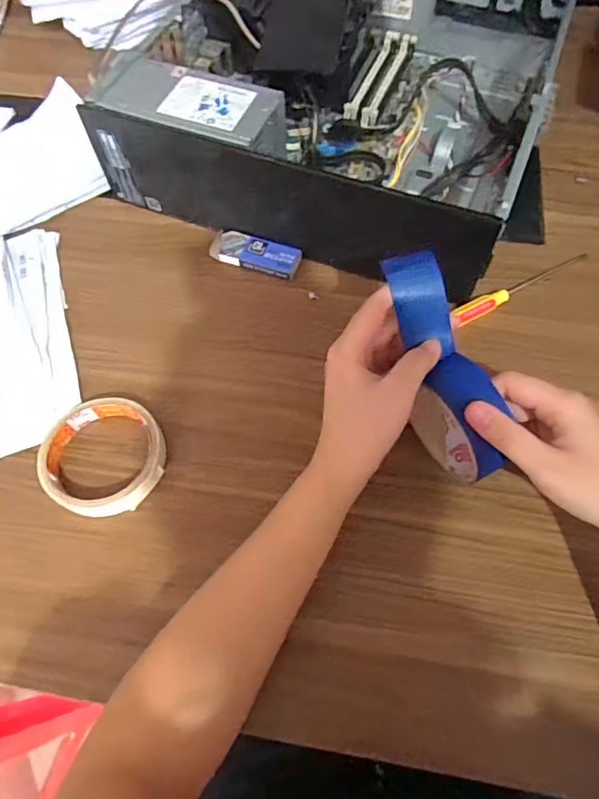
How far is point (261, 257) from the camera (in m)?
0.460
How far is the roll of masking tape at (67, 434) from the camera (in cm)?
37.6
